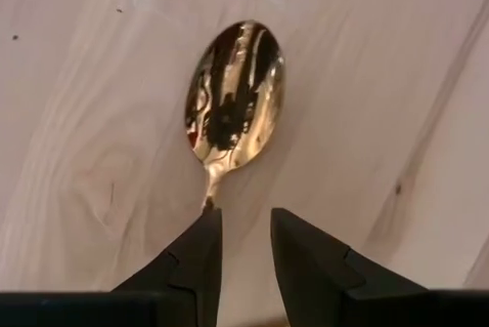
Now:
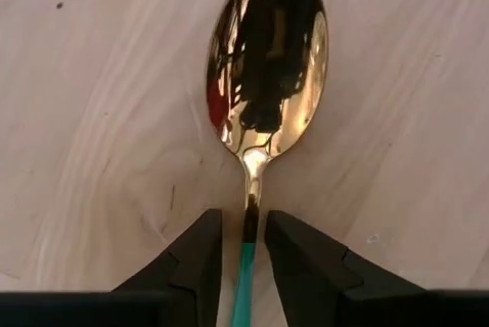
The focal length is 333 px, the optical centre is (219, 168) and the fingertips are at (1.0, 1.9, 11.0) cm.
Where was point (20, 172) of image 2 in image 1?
out of view
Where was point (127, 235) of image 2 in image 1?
[75, 223]
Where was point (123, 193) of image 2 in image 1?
[71, 189]
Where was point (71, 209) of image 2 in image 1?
[29, 203]
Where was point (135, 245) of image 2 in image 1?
[82, 231]
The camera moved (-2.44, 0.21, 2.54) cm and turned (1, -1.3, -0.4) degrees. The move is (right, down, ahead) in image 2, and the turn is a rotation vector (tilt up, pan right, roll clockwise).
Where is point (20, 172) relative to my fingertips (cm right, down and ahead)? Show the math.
Same point in image 1: out of view, so can't triangulate
Depth: about 10.3 cm
Right of the camera = (x - centre x) * depth / focal length = (20 - 219) * 10.3 / 333 = -6.2 cm
Down from the camera = (y - centre y) * depth / focal length = (172 - 168) * 10.3 / 333 = 0.1 cm
From the fingertips = (right, down, depth) - fingertips = (-6.2, 0.1, 10.3) - (1.0, 1.9, 11.0) = (-7.2, -1.8, -0.7) cm
Is that point where the fingertips would close? no
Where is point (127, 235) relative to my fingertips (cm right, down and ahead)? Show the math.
Same point in image 1: (75, 223)
Lens distortion: small
Corrected for the turn = (75, 223) rotated by (-1, 1.3, 0.4) degrees = (83, 227)
Parallax in x = 83 - 127 = -44 px
Pixels from centre = 83 - 219 = -136 px
Depth = (focal length * move right - pixels from centre * move ahead) / parallax = (333 * (-2.44) - (-136) * 2.54) / (-44) = (-812.52 - (-345.44)) / (-44) = -467.08 / (-44) = 10.6 cm
Right of the camera = (x - centre x) * depth / focal length = (127 - 219) * 10.6 / 333 = -2.9 cm
Down from the camera = (y - centre y) * depth / focal length = (235 - 168) * 10.6 / 333 = 2.1 cm
From the fingertips = (right, down, depth) - fingertips = (-2.9, 2.1, 10.6) - (1.0, 1.9, 11.0) = (-3.9, 0.2, -0.4) cm
Is that point where the fingertips would close? maybe
